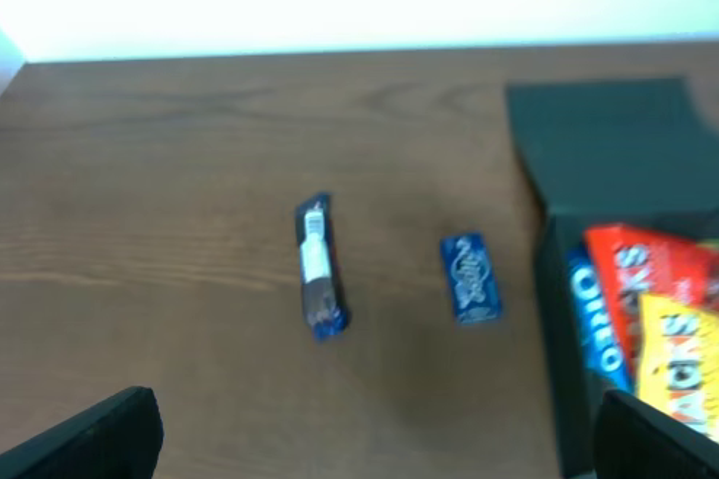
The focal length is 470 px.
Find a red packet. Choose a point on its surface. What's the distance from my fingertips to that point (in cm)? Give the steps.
Where the fingertips would meet: at (368, 415), depth ≈ 9.5 cm
Red packet: at (649, 262), depth ≈ 34.7 cm
Ahead = object depth − fingertip depth = 34.7 − 9.5 = 25.2 cm
Right of the fingertips ≈ 20.5 cm
Down from the fingertips ≈ -2.3 cm
Straight-line distance = √(ahead² + right² + down²) = √(25.2² + 20.5² + (-2.3)²) = 32.6 cm
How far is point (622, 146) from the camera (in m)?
0.460
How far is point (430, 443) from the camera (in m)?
0.358
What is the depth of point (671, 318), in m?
0.320
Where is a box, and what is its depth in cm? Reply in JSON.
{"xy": [626, 160], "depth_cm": 43.2}
